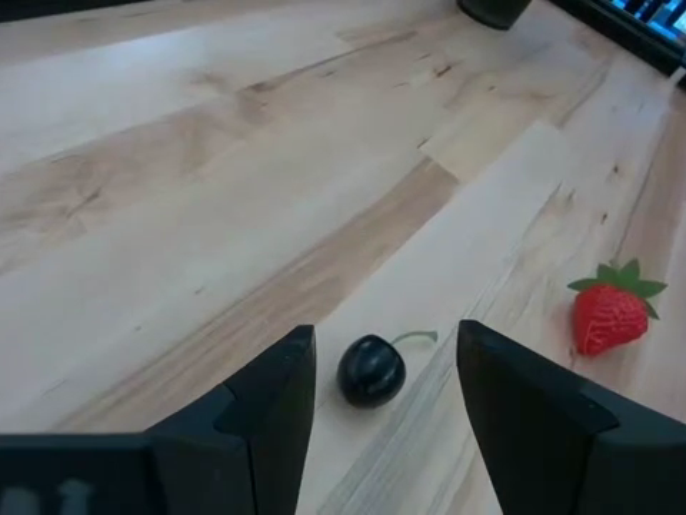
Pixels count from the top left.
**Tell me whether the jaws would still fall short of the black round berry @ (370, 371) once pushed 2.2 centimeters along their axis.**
Yes

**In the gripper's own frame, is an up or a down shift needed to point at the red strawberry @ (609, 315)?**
Down

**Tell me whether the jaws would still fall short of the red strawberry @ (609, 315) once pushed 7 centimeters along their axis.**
Yes

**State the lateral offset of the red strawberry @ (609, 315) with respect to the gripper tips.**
Right: 0.119 meters

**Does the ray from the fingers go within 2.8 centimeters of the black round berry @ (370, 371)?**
No

